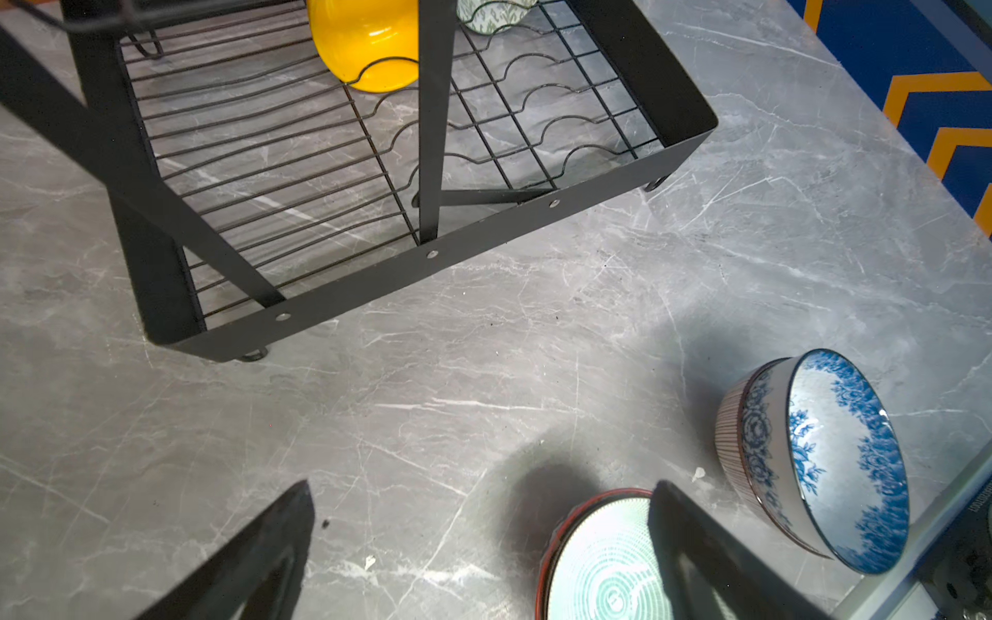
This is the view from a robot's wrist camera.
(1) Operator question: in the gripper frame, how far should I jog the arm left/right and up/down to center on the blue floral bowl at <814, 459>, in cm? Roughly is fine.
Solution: To center the blue floral bowl at <814, 459> on the tool axis, the gripper moves 24cm to the right and 12cm down.
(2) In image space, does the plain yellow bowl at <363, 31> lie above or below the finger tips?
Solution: The plain yellow bowl at <363, 31> appears above the finger tips in the picture.
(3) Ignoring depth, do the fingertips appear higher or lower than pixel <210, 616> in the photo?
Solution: The fingertips are higher in the photo.
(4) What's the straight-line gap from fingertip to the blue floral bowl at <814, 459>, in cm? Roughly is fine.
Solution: That's about 30cm.
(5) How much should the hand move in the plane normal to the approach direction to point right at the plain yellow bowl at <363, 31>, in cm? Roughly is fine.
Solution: The gripper should go 10cm to the left and 15cm up.
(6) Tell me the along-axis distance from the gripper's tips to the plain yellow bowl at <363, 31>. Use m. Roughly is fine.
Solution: It's 0.30m.
